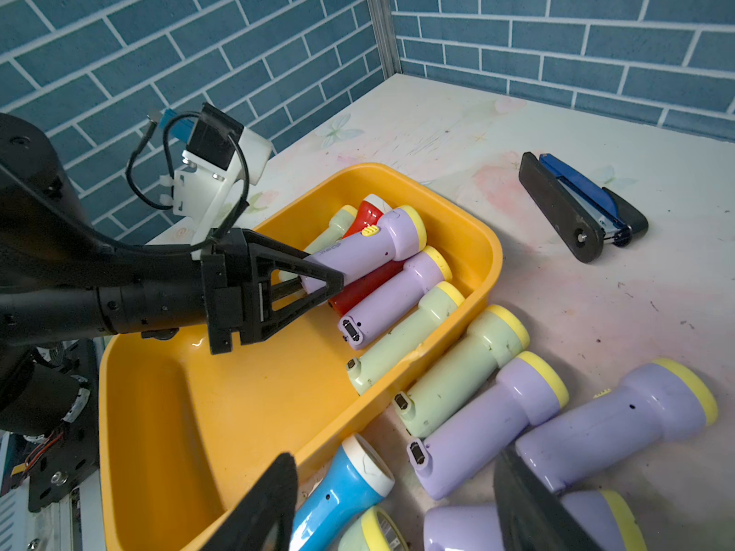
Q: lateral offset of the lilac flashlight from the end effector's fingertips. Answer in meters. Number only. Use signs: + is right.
-0.017
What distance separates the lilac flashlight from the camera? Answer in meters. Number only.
0.300
